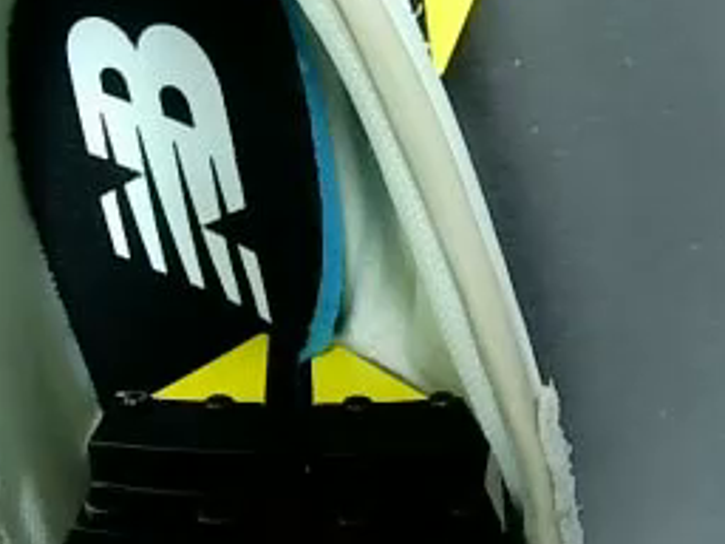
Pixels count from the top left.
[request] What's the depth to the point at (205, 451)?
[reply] 81 millimetres
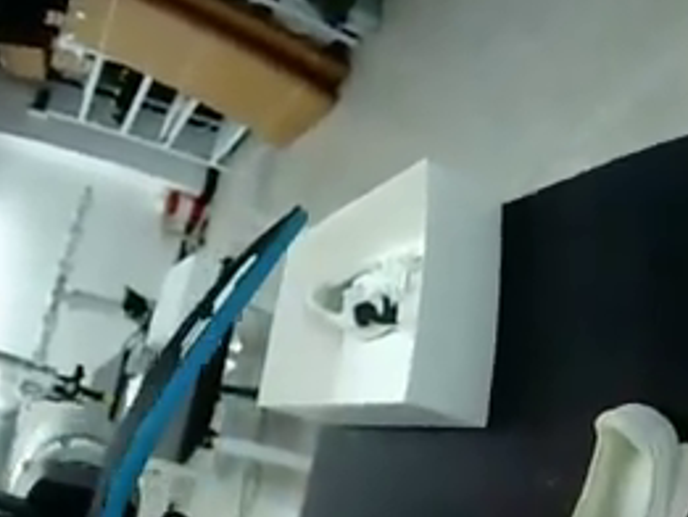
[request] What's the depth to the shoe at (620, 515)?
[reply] 404 millimetres
